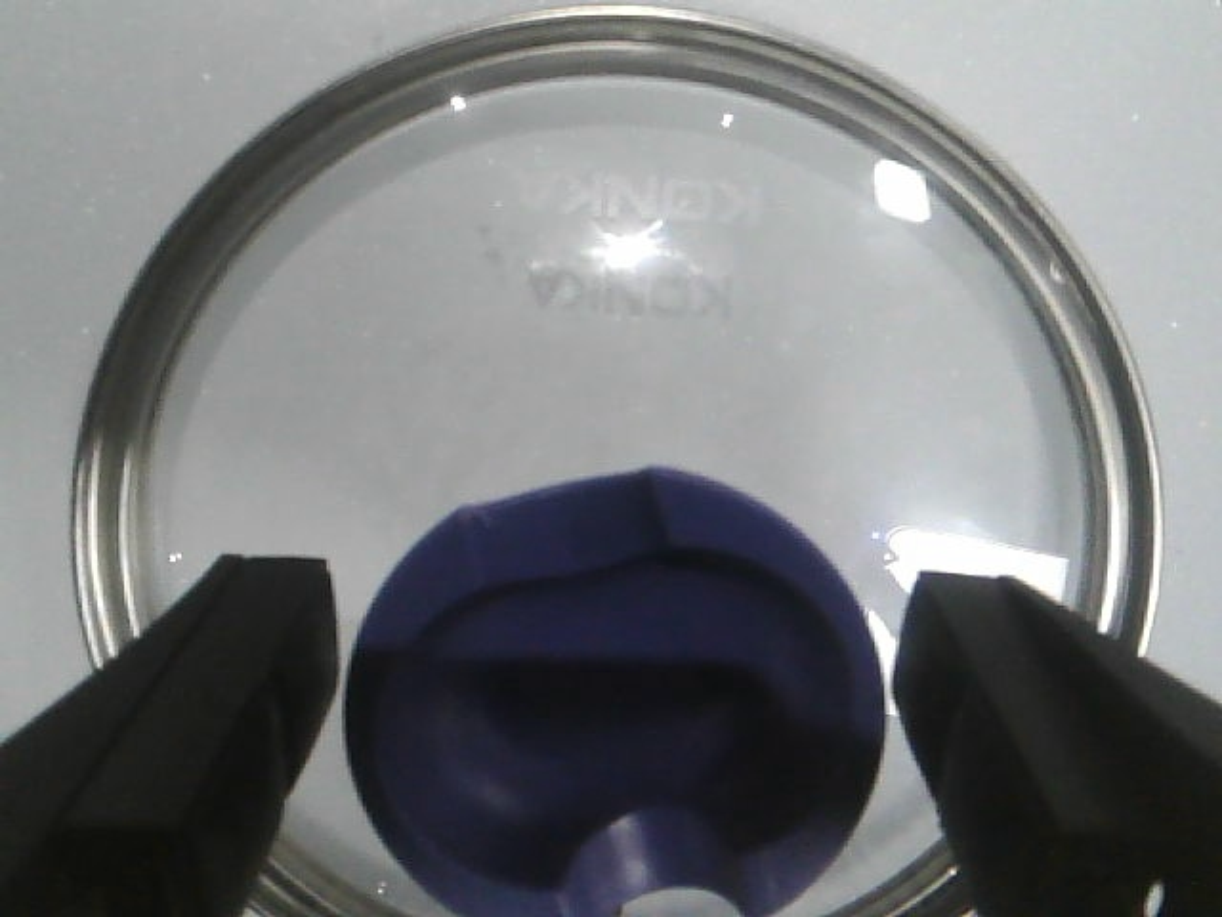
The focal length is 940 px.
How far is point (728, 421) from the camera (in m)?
0.151
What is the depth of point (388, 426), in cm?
15.2
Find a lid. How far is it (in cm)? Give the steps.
Location: (558, 247)
Opposite edges: (114, 333), (1118, 337)
Size in the image = √((1118 - 114)² + (337 - 333)²) = 1004 px
Actual size ≈ 15.6 cm
Depth = focal length · actual size / size in the image = 940 · 15.6 / 1004 = 14.6 cm
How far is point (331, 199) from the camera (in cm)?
14.5
